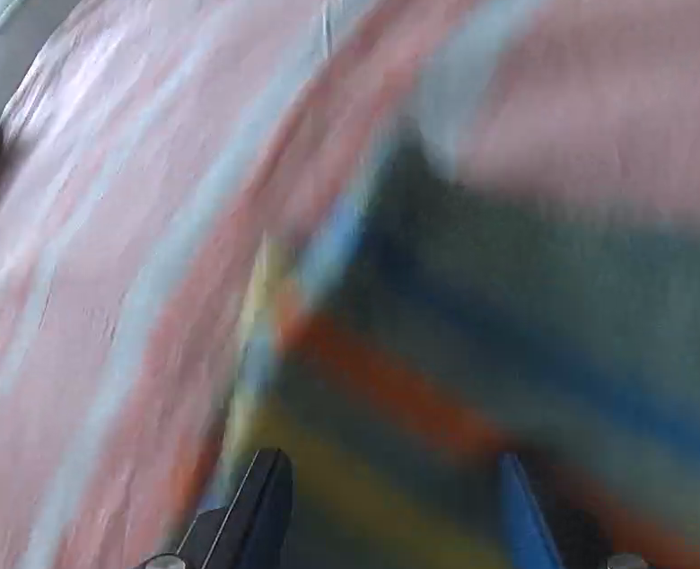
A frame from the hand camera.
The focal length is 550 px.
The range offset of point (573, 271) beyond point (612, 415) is 20 millimetres.
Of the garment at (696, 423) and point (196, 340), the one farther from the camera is point (196, 340).
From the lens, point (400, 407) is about 140 millimetres away.
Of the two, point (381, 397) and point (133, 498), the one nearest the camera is point (381, 397).
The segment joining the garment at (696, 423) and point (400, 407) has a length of 74 millimetres.
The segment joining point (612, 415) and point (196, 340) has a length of 140 millimetres.
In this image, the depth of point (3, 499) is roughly 235 millimetres.
